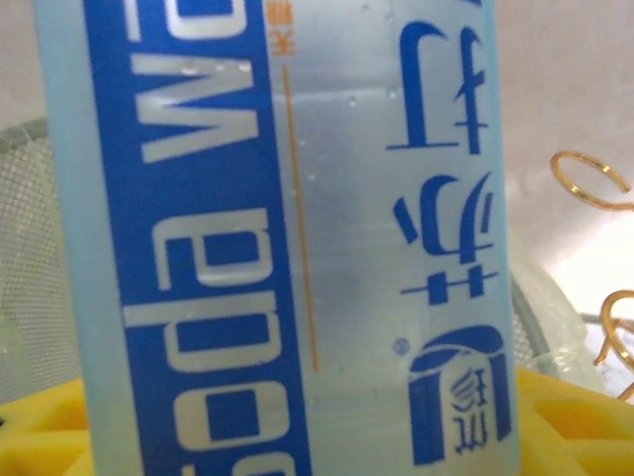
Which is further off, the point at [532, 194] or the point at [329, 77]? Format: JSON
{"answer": "point at [532, 194]"}

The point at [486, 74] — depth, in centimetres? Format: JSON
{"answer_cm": 6.1}

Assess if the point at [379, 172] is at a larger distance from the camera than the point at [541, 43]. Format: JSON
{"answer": false}

